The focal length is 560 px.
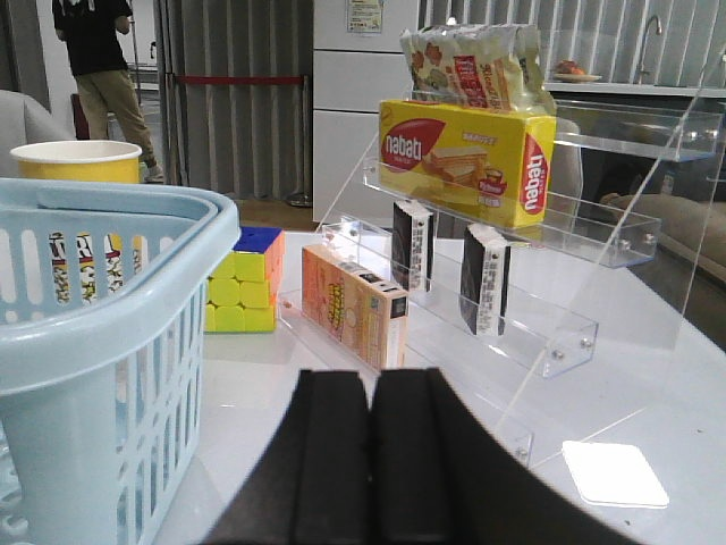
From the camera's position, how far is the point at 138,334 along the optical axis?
0.691 ft

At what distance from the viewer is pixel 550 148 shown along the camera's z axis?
454mm

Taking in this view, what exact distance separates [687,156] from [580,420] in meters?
0.222

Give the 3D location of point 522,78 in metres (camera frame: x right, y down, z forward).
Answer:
(0.142, -0.157, 0.489)

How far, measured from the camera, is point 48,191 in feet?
1.240

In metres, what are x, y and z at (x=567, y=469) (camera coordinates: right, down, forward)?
(0.151, 0.152, 0.408)

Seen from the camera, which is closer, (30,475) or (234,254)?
(30,475)

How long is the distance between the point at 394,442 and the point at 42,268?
37.5 cm

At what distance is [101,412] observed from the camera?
0.725 feet

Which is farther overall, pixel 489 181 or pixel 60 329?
pixel 489 181

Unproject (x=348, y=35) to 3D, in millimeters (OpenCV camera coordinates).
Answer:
(-59, -1257, 3158)

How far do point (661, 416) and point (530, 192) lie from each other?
221 mm

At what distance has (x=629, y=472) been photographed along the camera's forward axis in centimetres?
40.7

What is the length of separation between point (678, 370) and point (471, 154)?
0.982 ft

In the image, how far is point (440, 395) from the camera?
10.2 centimetres

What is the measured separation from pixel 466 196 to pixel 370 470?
0.434 m

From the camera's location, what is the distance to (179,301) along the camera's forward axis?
0.244m

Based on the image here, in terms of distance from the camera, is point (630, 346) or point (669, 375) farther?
point (630, 346)

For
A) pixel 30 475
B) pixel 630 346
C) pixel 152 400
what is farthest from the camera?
pixel 630 346

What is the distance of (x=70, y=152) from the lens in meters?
0.590

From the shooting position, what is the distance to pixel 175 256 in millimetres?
258

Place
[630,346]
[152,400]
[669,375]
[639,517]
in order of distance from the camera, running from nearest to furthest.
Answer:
[152,400] < [639,517] < [669,375] < [630,346]

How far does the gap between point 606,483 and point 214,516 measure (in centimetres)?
26.8
